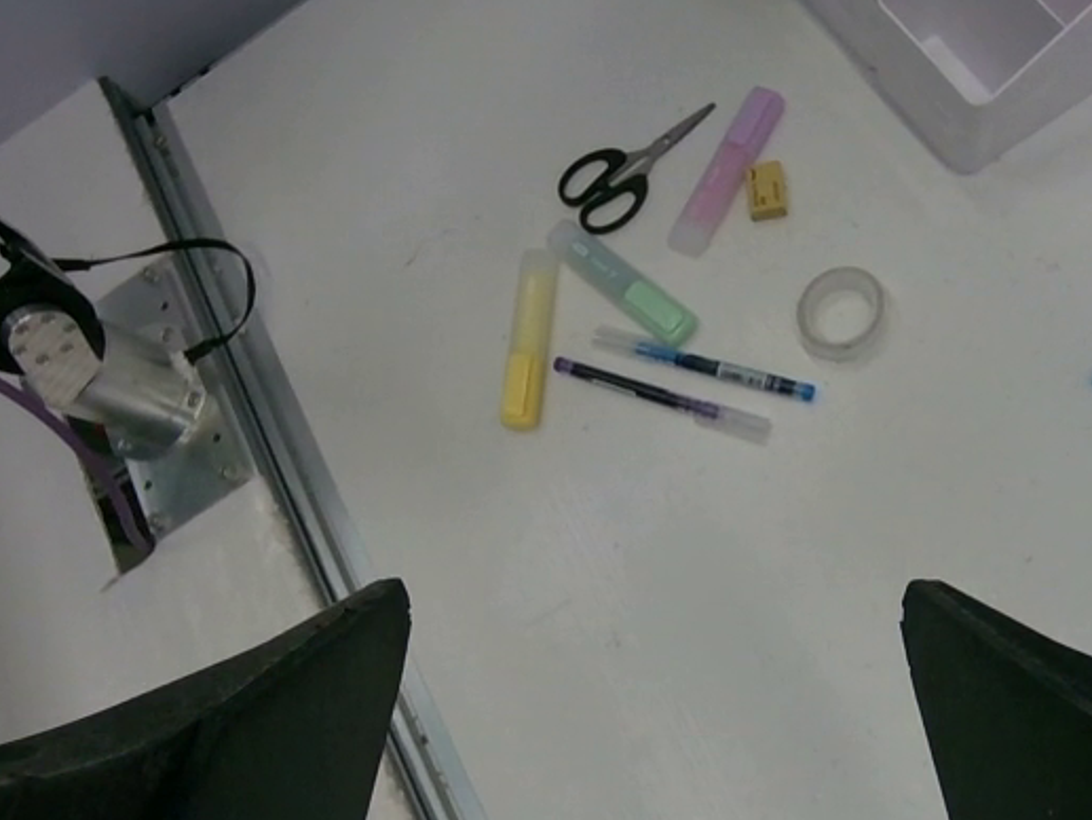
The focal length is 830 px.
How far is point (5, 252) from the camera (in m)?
0.431
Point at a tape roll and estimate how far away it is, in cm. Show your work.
Position in the image: (843, 280)
Edge pixels: (828, 360), (851, 270)
Apparent size = √((851 - 828)² + (360 - 270)²) = 93 px
True size ≈ 5.6 cm
Depth = focal length · true size / apparent size = 830 · 5.6 / 93 = 50.0 cm
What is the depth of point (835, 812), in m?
0.429
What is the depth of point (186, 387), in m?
0.560
